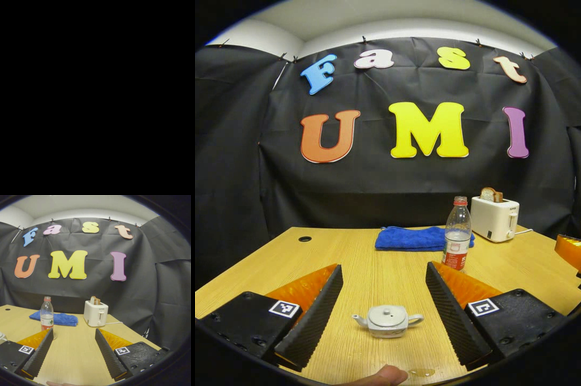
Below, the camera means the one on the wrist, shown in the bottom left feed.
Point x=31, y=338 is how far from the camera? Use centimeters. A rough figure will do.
approx. 7 centimeters

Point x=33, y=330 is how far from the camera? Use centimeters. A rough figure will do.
approx. 33 centimeters

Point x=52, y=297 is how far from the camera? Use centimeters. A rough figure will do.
approx. 70 centimeters

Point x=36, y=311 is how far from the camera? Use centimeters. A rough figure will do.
approx. 66 centimeters

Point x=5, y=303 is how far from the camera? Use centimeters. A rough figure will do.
approx. 62 centimeters

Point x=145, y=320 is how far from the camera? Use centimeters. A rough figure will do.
approx. 74 centimeters

